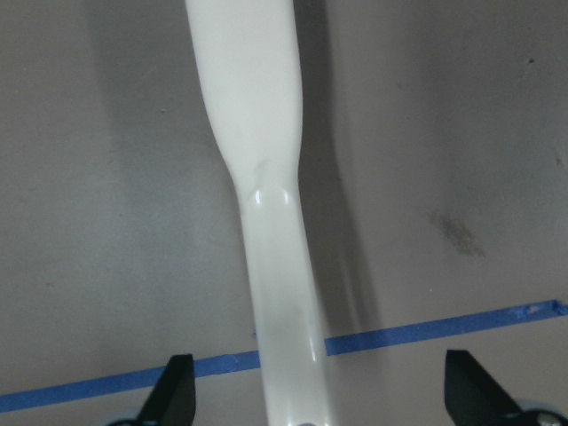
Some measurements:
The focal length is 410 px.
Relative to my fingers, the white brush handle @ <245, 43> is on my left.
